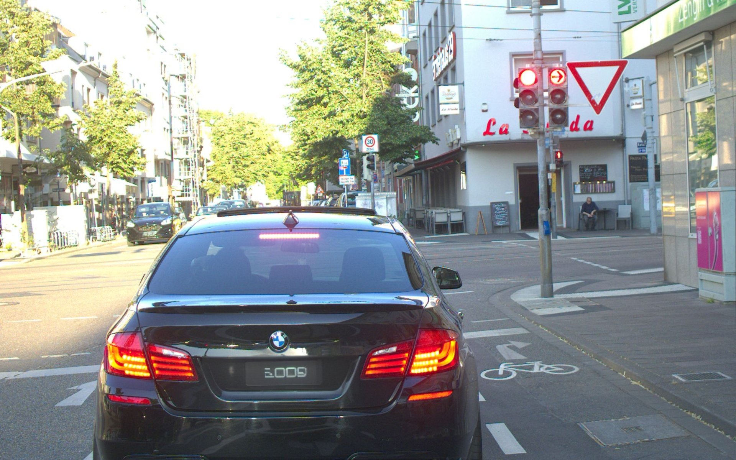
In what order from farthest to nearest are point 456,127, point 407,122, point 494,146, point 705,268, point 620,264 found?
1. point 456,127
2. point 407,122
3. point 494,146
4. point 620,264
5. point 705,268

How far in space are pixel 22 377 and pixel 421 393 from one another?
23.2 ft

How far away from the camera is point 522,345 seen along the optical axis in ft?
42.0

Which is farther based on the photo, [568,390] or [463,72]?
[463,72]

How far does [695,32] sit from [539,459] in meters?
10.3

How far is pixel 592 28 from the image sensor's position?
153ft

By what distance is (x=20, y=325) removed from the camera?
54.3ft

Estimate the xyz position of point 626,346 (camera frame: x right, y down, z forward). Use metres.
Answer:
(2.38, 1.10, 12.01)

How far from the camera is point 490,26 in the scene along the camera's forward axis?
46.7 metres

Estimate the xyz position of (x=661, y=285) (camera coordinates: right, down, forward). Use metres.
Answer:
(4.26, 0.86, 18.94)

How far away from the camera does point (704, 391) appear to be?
9194mm

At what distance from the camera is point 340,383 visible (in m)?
5.63

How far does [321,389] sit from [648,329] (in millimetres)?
8338

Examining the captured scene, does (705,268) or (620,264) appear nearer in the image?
(705,268)

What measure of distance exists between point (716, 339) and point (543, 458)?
16.3 feet

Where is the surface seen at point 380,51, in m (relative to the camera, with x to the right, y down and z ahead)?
(0.59, -6.67, 50.78)

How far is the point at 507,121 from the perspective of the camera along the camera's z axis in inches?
1824

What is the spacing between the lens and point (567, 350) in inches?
486

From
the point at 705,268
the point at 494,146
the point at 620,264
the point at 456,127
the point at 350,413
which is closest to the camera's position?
the point at 350,413

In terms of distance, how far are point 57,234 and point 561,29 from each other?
19322 mm

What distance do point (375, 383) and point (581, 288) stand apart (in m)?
14.2

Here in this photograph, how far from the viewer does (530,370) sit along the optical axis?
11115 millimetres
